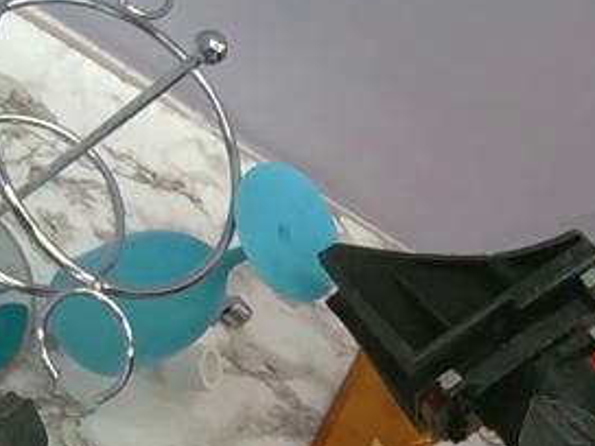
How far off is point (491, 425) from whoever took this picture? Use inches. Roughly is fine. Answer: 15
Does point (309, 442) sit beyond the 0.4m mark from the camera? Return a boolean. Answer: True
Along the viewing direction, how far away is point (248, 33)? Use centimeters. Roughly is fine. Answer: 72
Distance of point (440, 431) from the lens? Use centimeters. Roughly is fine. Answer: 40
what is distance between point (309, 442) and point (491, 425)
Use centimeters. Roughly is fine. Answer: 38
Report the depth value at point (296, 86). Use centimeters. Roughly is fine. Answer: 77
